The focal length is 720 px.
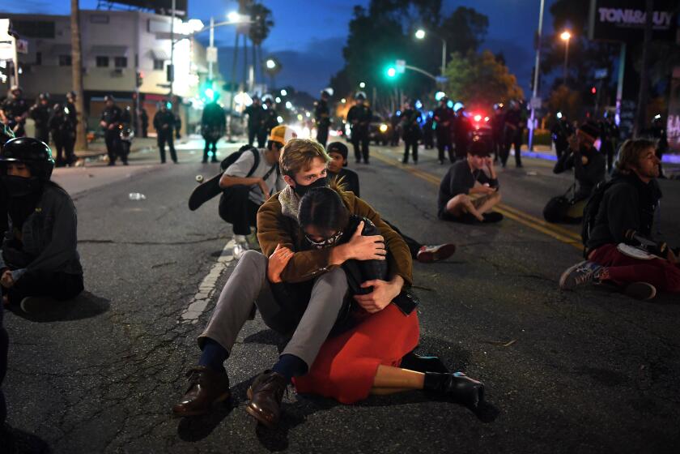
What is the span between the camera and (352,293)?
12.4 ft

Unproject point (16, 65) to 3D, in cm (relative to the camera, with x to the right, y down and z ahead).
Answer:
(-887, -443, 1983)

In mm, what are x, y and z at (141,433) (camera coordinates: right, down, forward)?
(-892, 925, 3248)

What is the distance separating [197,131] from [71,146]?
42.2m

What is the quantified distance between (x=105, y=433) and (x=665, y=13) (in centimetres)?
3861

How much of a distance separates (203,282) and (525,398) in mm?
3374

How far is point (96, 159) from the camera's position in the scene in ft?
84.3

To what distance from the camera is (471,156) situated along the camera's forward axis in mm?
9633

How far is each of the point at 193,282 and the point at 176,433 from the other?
10.2ft

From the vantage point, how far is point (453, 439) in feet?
10.5

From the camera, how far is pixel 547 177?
18.7 m

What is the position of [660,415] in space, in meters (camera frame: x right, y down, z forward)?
(1.54, 0.91, 3.48)

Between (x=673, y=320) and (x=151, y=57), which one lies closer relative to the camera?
(x=673, y=320)

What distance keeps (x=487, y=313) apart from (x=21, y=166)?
3.51 metres

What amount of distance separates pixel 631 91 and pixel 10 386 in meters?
38.2

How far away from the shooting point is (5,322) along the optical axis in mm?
4988

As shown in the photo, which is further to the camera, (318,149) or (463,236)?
(463,236)

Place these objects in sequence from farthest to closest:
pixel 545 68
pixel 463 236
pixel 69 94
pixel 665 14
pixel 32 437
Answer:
pixel 545 68 > pixel 665 14 > pixel 69 94 > pixel 463 236 > pixel 32 437

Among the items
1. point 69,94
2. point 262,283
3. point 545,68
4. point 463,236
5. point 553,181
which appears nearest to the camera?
point 262,283

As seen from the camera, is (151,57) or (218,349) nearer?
(218,349)

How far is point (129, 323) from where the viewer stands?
502cm

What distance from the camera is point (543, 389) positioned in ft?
12.5

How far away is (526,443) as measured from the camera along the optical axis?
3154 millimetres
